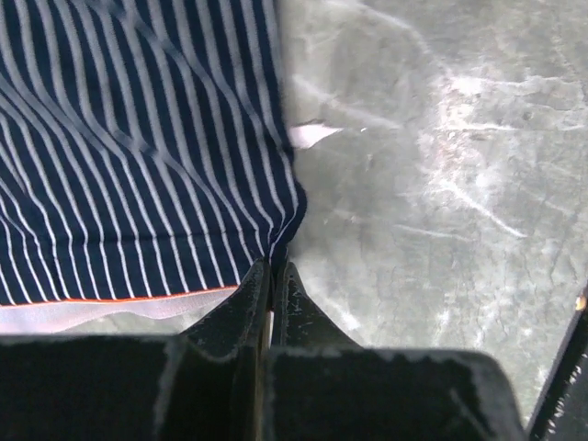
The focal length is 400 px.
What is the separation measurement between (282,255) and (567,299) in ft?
0.389

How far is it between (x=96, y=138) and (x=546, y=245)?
0.170 meters

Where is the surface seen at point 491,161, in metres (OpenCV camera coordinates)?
(0.068, -0.020, 0.136)

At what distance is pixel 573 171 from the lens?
136 millimetres

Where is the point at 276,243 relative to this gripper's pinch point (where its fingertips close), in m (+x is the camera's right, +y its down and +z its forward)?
(-0.001, -0.009, 0.004)

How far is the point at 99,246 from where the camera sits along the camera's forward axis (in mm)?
159

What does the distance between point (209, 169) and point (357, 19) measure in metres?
0.068

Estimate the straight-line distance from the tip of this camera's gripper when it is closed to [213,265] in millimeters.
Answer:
29

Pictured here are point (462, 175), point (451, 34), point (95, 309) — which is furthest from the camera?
point (95, 309)

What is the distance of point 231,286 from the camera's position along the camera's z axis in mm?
165

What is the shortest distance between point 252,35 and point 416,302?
0.395ft

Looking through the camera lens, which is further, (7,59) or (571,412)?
(571,412)

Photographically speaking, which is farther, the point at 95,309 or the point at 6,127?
the point at 95,309

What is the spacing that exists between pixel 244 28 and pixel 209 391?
108 millimetres

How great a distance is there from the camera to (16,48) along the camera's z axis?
12.3 cm

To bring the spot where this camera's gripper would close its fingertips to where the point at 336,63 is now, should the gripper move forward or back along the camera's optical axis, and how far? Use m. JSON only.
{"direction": "back", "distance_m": 0.024}

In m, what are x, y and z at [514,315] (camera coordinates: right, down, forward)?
(0.094, 0.040, 0.167)

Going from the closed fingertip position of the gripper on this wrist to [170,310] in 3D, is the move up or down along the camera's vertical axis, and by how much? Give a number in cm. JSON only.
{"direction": "down", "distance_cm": 2.2}

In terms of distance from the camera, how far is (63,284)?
167 mm

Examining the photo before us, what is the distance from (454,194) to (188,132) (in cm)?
9.6

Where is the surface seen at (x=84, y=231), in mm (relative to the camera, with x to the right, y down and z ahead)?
(-83, 4, 156)

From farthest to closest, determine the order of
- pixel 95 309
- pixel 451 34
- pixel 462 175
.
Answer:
pixel 95 309 → pixel 462 175 → pixel 451 34

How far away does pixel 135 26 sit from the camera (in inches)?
4.79

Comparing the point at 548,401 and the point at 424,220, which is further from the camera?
the point at 548,401

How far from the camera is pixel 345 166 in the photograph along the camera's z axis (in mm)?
141

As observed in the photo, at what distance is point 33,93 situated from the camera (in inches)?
5.09

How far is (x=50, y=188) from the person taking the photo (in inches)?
5.84
